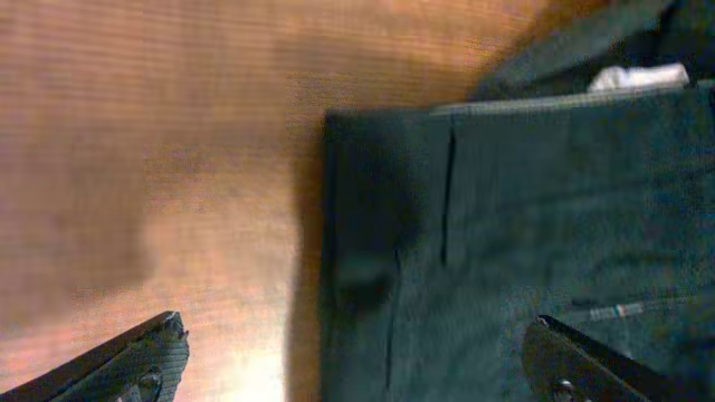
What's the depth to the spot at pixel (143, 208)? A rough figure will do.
It's roughly 11 cm from the lens.
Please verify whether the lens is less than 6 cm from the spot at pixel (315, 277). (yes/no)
No
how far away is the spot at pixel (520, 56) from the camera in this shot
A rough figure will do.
Its depth is about 19 cm.
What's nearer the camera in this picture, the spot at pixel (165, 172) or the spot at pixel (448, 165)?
The spot at pixel (165, 172) is the nearer one.
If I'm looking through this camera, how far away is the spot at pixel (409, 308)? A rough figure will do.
Looks like 16 cm.
